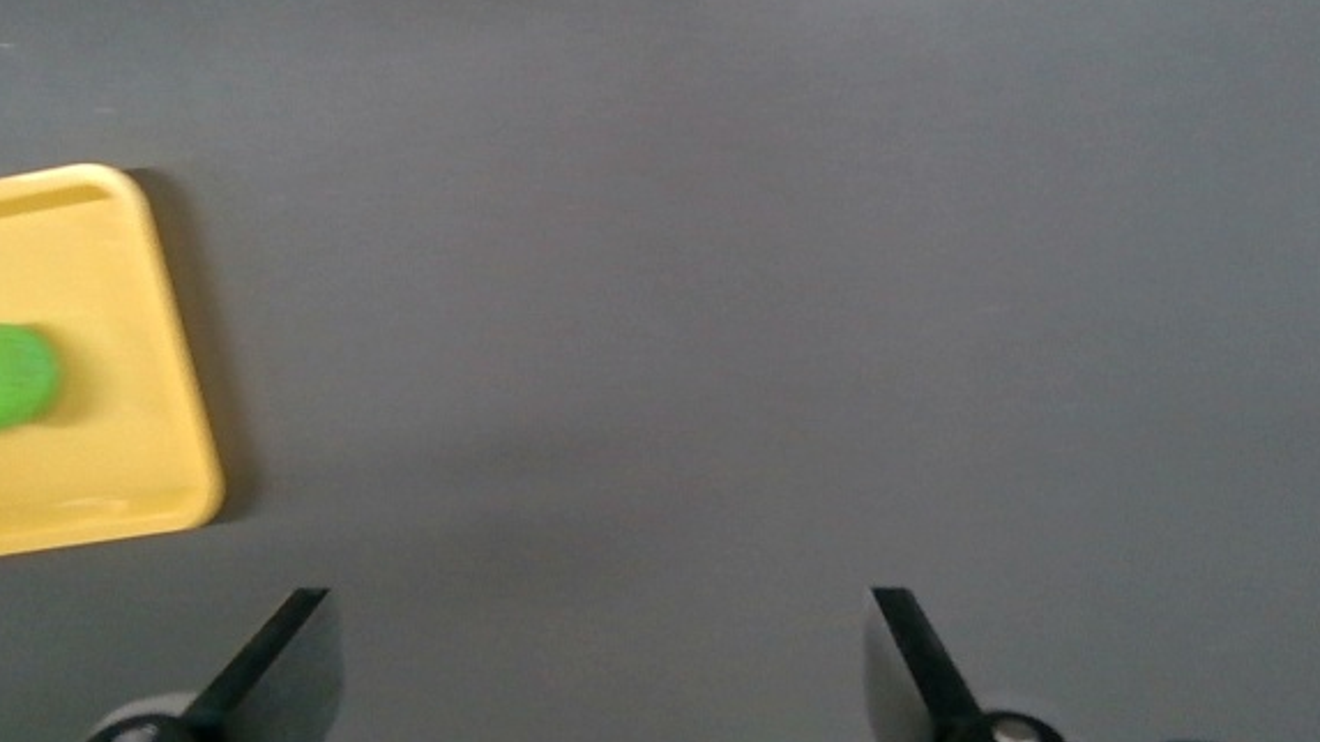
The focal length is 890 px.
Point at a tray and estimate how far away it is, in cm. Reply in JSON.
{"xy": [132, 418], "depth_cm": 64.2}
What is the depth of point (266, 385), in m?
0.632
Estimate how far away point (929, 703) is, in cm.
11.3
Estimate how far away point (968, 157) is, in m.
0.570
